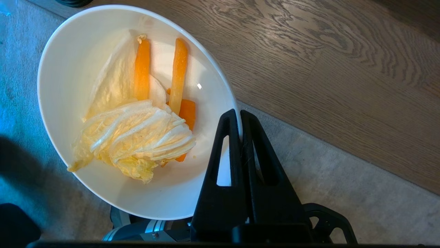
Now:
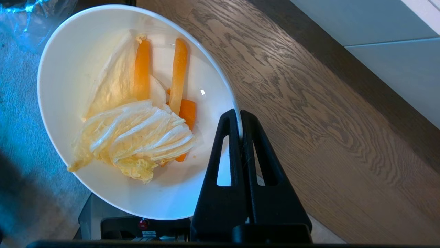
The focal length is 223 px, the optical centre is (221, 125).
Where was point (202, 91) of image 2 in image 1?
moved
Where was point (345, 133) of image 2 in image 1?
[341, 39]
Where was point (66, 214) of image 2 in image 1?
[89, 197]
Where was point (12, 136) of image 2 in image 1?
[27, 129]
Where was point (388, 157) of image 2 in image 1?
[398, 53]
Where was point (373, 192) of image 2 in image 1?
[392, 100]
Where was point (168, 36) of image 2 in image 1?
moved
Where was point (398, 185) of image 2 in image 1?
[420, 84]
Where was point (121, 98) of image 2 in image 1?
moved
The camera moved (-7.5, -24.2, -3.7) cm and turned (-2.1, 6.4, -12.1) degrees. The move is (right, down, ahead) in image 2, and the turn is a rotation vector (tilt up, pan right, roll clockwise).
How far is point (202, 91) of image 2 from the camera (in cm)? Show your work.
Match in image 1: it moved, so can't triangulate
Depth by eye ≈ 15.2 cm
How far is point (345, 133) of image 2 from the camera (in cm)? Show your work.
Match in image 1: (341, 39)
Lens distortion: small
With the camera's turn undone = (341, 39) rotated by (2.1, -6.4, 12.1) degrees = (327, 58)
Shift in y = 58 − 133 = -75 px
Pixels from centre = 58 − 125 = -67 px
Depth = (focal length × move down − pixels from centre × move ahead) ÷ shift = (223 × (-24.2) − (-67) × (-3.7)) ÷ (-75) = (-5396.6 − 247.9) ÷ (-75) = -5644.5 ÷ (-75) = 75.3 cm
